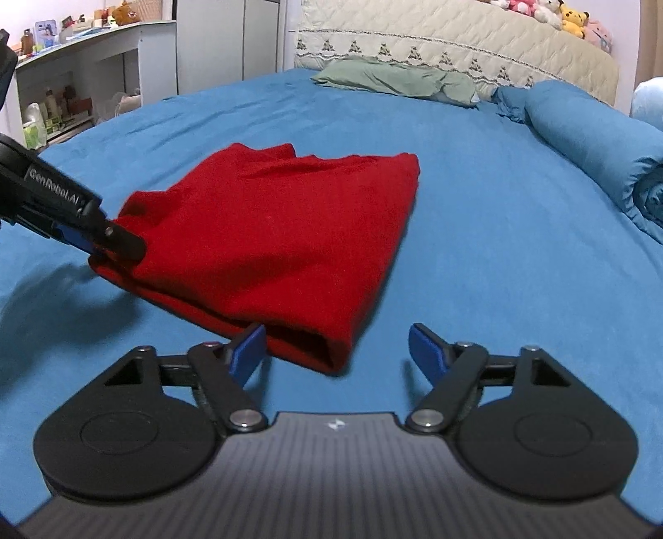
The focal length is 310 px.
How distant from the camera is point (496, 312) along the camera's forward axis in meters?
0.189

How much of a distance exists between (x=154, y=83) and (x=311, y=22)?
1008 millimetres

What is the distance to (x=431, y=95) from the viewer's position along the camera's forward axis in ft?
3.330

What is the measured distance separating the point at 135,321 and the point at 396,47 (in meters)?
1.646

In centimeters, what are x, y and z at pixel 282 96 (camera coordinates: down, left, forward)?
(-47.1, 15.4, 79.5)

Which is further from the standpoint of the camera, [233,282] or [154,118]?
[154,118]

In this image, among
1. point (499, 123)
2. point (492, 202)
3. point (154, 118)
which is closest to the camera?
point (492, 202)

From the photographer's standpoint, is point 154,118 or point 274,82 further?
point 274,82

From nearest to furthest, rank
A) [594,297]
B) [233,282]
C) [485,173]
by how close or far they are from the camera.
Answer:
[233,282] → [594,297] → [485,173]

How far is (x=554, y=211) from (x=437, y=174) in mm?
175

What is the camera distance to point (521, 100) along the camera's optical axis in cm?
97.2

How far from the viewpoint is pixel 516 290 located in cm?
20.8

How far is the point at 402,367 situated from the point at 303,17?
1857 millimetres

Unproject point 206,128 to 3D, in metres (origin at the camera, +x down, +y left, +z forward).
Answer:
(-0.245, 0.242, 0.505)

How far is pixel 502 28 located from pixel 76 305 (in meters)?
1.818

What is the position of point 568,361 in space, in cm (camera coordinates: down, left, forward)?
(6.8, -15.4, 15.3)

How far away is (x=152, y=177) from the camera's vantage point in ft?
1.080

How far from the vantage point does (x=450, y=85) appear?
1.001 m

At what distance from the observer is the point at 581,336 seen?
170mm

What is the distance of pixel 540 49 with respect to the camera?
1025 millimetres

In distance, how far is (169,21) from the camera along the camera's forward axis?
71.8 cm

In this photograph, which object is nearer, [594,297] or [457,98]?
[594,297]

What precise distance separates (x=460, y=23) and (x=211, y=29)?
1196mm
